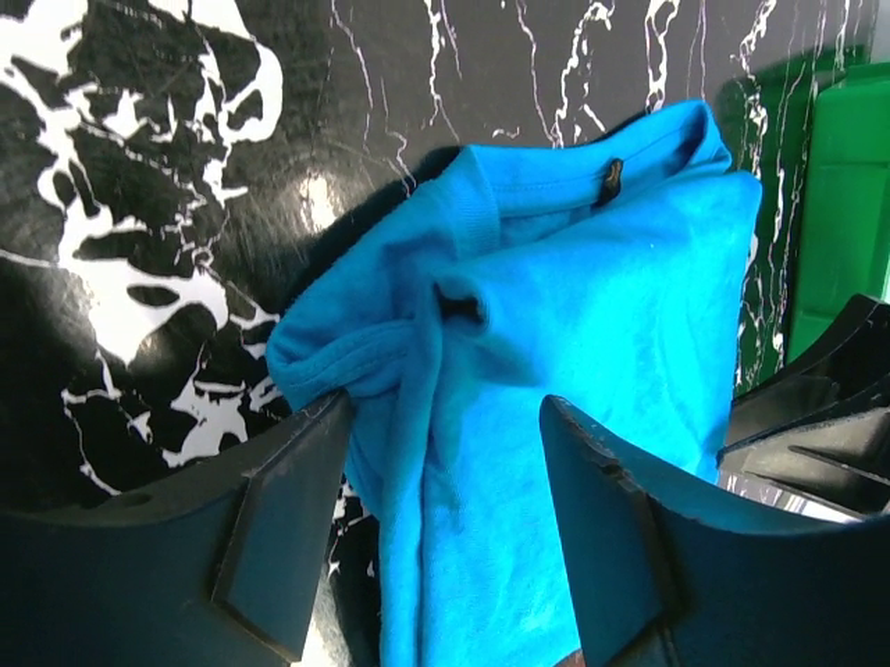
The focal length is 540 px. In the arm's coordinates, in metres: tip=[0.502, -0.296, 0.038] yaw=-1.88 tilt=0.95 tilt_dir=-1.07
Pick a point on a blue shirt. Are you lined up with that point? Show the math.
Blue shirt: at (584, 306)
Spot straight below the gripper: (440, 408)
Gap right in the image ≈ 0.051 m
Gap up in the image ≈ 0.026 m
Image right, in the arm's axes = (cos(yaw), sin(yaw)) = (cos(-1.88), sin(-1.88)) = (-0.304, -0.953)
Image up, in the arm's axes = (-sin(yaw), cos(yaw)) = (0.953, -0.304)
Move = gap right · image right + gap up · image up = 0.051 · (-0.304, -0.953) + 0.026 · (0.953, -0.304) = (0.009, -0.057) m
Goal = tip + move = (0.502, -0.296) + (0.009, -0.057) = (0.511, -0.353) m
Length of the move = √(0.009² + (-0.057)²) = 0.058 m
Lined up (within 0.02 m)? 0.058 ≥ 0.02, so no
